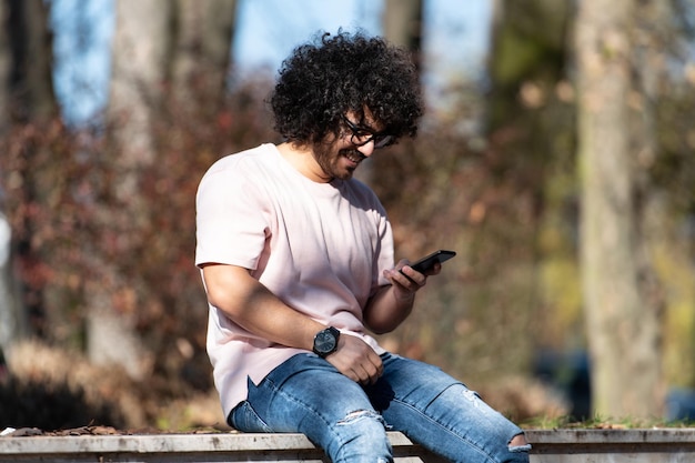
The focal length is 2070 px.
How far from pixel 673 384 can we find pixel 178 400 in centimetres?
3017

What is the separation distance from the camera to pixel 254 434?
5881mm

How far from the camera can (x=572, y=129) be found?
2980 centimetres

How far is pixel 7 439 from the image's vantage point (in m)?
5.57

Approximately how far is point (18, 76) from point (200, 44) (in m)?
1.86

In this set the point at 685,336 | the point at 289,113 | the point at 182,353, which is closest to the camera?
the point at 289,113

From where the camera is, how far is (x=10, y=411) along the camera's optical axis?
34.5ft

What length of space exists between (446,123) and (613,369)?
2625 millimetres

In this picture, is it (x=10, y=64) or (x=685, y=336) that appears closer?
(x=10, y=64)

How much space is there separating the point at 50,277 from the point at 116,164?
1.00 m

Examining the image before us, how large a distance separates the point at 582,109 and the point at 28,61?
194 inches

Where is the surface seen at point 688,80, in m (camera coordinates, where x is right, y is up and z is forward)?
(2.91, 1.29, 17.62)

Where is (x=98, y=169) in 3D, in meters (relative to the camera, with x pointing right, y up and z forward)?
(-1.84, 0.46, 15.26)

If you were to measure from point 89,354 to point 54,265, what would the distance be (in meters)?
2.06

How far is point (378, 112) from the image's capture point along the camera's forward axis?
255 inches

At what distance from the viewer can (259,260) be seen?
6.41 m

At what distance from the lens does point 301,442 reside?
598 centimetres

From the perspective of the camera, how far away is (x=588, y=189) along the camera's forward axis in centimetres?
1830

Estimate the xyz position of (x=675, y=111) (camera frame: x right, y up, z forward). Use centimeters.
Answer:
(343, 125, 2158)

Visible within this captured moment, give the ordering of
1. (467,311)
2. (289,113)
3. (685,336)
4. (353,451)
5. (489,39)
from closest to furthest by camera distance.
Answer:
(353,451)
(289,113)
(467,311)
(489,39)
(685,336)

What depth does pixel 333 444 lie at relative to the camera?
5716 millimetres

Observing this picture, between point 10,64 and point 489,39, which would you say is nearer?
point 10,64
